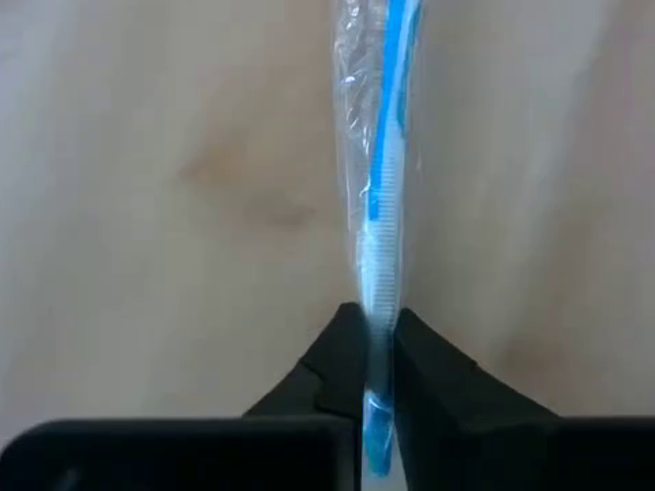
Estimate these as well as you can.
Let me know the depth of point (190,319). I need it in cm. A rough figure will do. 10 cm
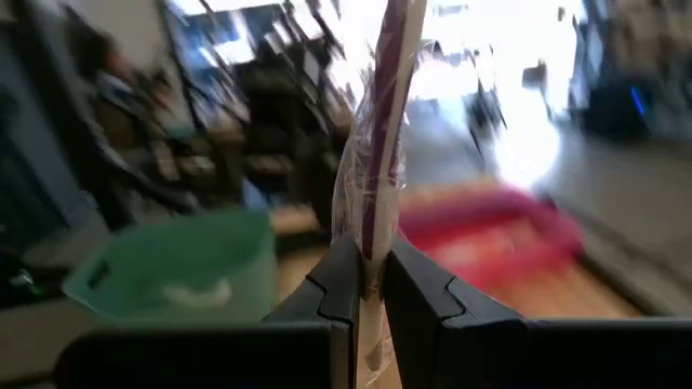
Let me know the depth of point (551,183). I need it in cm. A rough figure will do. 250 cm
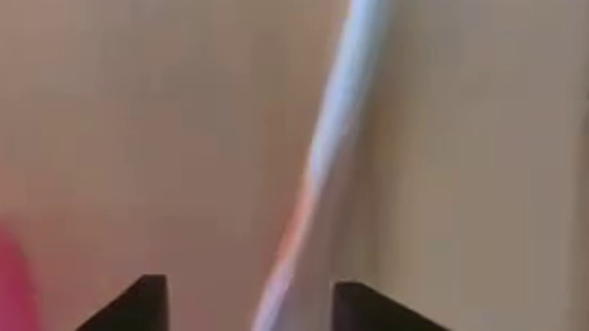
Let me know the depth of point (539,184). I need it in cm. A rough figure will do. 20 cm
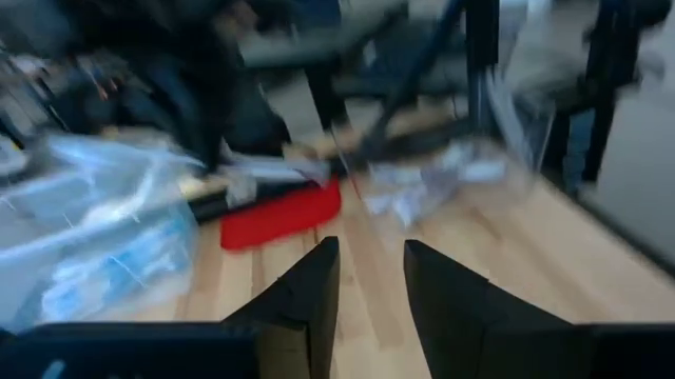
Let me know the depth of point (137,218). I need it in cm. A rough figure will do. 39 cm
